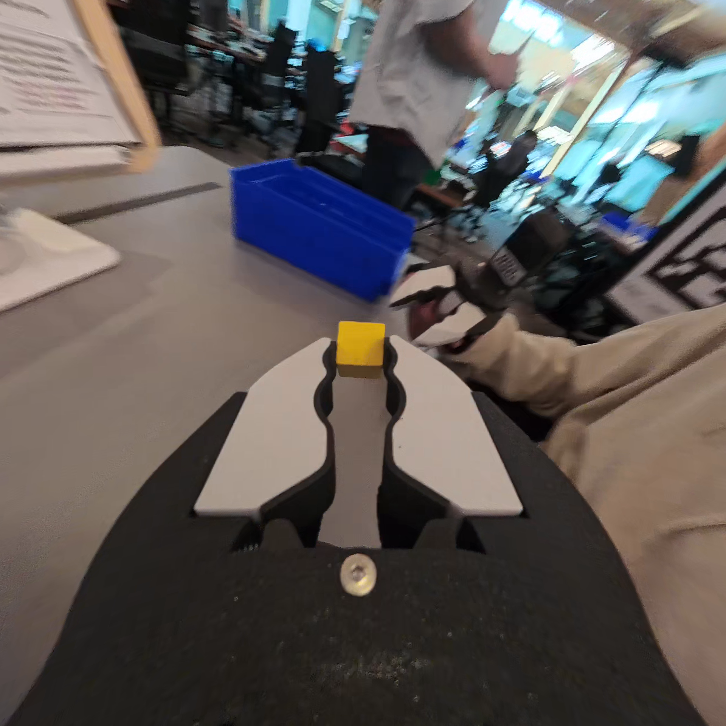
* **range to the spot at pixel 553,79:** 4.7 m
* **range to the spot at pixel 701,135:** 1.7 m
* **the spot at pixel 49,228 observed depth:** 0.4 m
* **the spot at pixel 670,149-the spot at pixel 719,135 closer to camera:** The spot at pixel 670,149
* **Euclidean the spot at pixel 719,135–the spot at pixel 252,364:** 4.6 m
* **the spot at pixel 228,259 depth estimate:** 0.5 m
